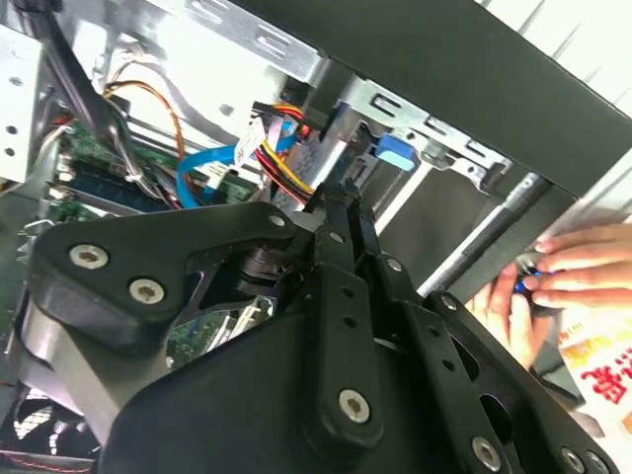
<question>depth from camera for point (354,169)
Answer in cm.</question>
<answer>18.2 centimetres</answer>
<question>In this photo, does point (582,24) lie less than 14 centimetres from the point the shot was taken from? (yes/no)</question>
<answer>no</answer>
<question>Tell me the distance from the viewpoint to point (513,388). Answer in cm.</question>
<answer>9.3 centimetres</answer>
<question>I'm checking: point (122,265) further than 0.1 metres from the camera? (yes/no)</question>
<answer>no</answer>
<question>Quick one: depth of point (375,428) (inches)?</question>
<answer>2.4 inches</answer>
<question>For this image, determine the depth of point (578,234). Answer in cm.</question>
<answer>40.1 centimetres</answer>
